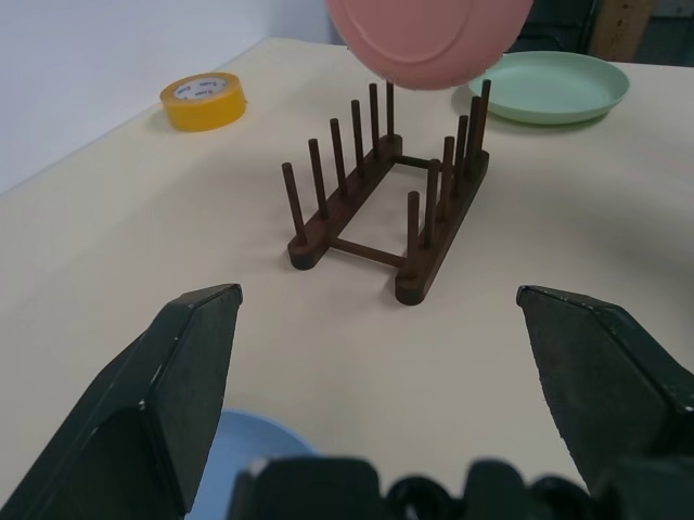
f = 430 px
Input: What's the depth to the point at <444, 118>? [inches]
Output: about 19 inches
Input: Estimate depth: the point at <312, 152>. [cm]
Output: about 33 centimetres
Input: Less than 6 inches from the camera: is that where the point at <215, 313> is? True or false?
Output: true
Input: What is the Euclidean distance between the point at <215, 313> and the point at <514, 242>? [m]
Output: about 0.30 metres
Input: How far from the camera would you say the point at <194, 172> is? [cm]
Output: about 45 centimetres
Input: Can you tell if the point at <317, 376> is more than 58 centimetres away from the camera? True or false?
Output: false
